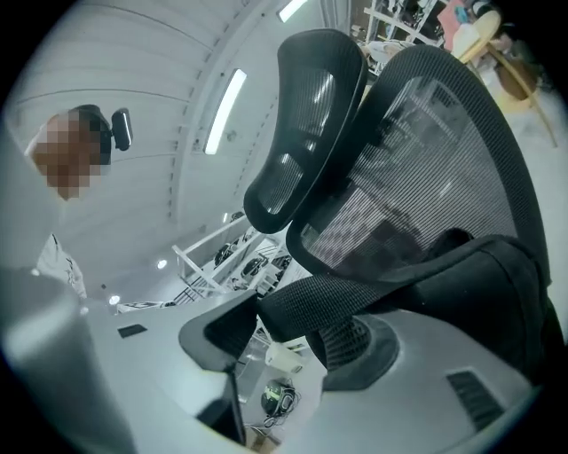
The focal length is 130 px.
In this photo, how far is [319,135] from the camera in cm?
16.9

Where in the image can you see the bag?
[497, 292]

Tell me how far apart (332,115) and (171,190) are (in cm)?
252.5

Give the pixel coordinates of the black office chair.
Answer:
(444, 150)

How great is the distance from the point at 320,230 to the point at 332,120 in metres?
0.24

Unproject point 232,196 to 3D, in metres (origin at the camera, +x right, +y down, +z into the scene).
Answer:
(-1.508, -0.854, 3.688)

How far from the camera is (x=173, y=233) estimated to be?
7.418 feet

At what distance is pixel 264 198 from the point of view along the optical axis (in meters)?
0.29

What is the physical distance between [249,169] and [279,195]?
11.719 feet

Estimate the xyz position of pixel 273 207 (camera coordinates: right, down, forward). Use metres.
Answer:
(-0.022, -0.038, 0.278)

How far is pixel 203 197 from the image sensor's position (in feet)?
8.67

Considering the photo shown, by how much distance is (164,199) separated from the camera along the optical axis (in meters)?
1.74

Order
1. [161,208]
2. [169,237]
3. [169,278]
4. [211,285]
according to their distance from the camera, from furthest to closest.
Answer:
[169,278] → [169,237] → [161,208] → [211,285]

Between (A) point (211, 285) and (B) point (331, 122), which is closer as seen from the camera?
(B) point (331, 122)

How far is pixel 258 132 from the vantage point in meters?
2.85

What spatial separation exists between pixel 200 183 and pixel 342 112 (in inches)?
113.40

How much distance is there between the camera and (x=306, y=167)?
20.9cm

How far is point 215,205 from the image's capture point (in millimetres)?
3221

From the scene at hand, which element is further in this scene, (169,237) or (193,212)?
(193,212)
